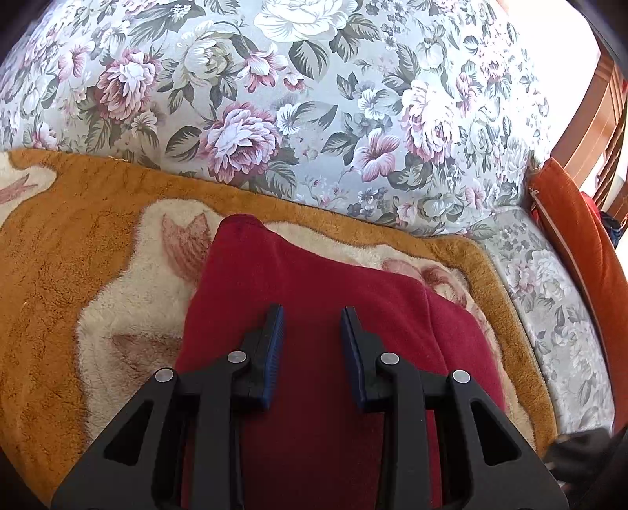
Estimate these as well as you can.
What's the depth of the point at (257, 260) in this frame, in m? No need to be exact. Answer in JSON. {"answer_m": 0.14}
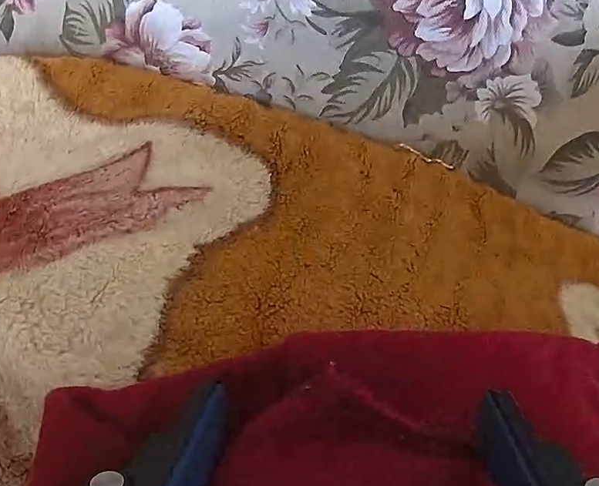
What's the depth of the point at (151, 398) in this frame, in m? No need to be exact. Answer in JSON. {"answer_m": 0.11}
